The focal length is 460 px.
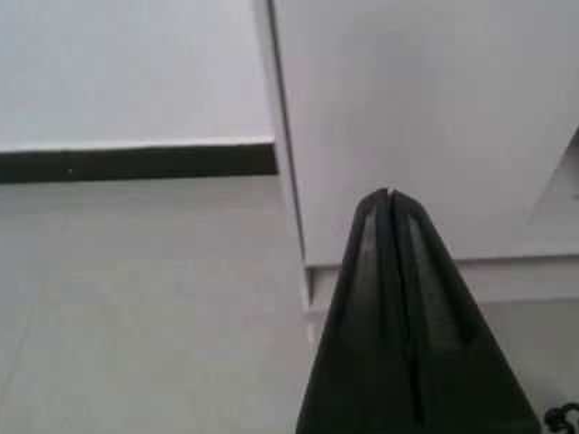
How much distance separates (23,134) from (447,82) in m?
0.722

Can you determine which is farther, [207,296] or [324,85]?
[207,296]

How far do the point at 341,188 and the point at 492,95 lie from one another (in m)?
0.167

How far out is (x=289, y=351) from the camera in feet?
2.202

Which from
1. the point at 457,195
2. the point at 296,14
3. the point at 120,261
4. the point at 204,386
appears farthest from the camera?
the point at 120,261

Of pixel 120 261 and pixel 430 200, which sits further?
pixel 120 261

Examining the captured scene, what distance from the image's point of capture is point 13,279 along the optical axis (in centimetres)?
78.4

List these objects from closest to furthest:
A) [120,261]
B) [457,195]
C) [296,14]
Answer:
[296,14]
[457,195]
[120,261]

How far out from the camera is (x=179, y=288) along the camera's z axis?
2.453ft

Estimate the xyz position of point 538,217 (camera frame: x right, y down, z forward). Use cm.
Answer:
(33.6, 0.1, 58.1)

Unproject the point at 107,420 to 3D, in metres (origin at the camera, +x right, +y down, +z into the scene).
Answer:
(-0.240, 0.273, 0.642)

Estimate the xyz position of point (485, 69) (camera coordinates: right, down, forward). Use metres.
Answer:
(0.155, -0.117, 0.349)

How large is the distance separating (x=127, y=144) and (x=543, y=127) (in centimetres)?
66.3

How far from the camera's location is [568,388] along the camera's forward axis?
1.967 feet

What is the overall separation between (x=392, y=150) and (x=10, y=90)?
62.3 centimetres

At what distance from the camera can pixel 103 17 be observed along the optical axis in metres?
0.656

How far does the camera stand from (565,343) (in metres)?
0.637

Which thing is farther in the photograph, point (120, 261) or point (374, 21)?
point (120, 261)

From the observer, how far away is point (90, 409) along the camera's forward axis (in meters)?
0.652

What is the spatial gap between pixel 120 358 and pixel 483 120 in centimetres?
58.6

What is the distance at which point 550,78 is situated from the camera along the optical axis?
1.152ft

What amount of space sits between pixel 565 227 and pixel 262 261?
456mm

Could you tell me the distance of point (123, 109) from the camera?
770 mm
